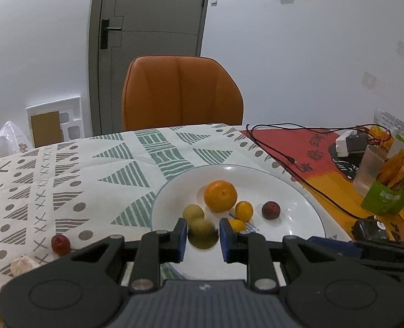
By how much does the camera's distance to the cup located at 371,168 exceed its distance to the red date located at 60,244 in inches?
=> approximately 6.0 inches
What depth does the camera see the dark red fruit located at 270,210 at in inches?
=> approximately 10.3 inches
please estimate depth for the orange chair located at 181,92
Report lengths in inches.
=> approximately 29.2 inches
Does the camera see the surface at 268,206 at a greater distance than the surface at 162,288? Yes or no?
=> yes
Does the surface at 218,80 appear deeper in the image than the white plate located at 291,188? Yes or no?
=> yes
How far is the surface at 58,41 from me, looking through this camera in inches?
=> approximately 40.3 inches
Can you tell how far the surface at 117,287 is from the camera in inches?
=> approximately 2.1 inches
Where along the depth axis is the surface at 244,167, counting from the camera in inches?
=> approximately 12.1 inches
